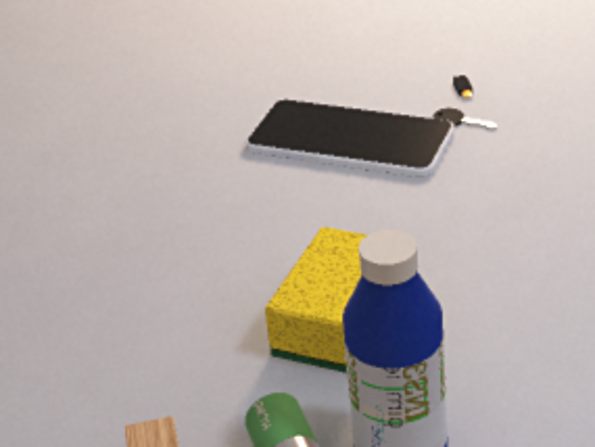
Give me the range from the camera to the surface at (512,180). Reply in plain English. The surface at (512,180) sits 100.4 centimetres from the camera.
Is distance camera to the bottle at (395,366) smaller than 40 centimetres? no
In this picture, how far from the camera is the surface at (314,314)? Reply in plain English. The depth of the surface at (314,314) is 83.7 centimetres.
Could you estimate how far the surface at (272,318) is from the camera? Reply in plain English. The range from the camera to the surface at (272,318) is 84.9 centimetres.
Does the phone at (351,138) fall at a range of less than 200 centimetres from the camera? yes
